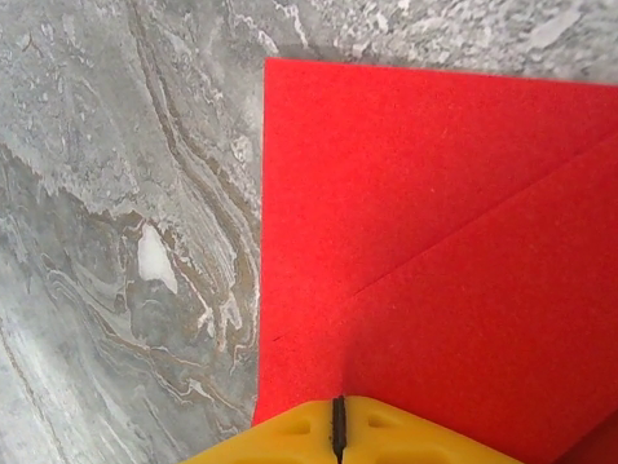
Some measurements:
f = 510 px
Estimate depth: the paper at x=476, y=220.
It's about 6.7 centimeters away.
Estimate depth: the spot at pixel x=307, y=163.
It's about 8.9 centimeters away.
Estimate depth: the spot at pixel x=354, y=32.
It's about 7.9 centimeters away.
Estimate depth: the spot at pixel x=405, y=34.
It's about 7.2 centimeters away.
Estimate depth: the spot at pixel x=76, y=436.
It's about 23.1 centimeters away.
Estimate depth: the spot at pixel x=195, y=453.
It's about 14.6 centimeters away.
